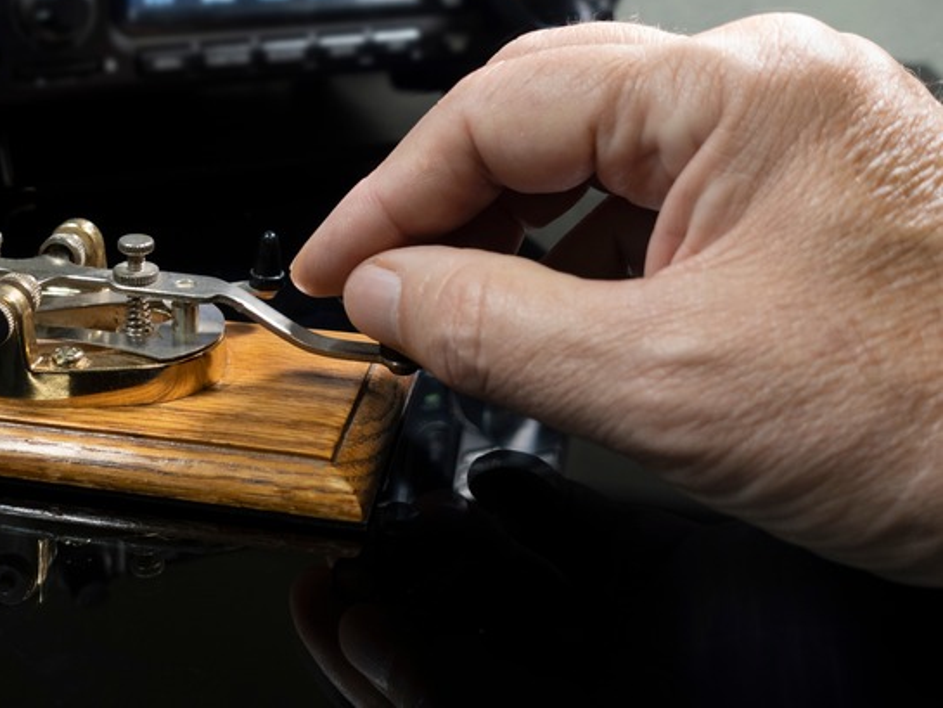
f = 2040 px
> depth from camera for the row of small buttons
638 mm
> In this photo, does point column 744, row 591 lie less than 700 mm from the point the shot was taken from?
Yes
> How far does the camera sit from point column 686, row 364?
377 mm
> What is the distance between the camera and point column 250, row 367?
465 mm
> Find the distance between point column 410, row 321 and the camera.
415 mm
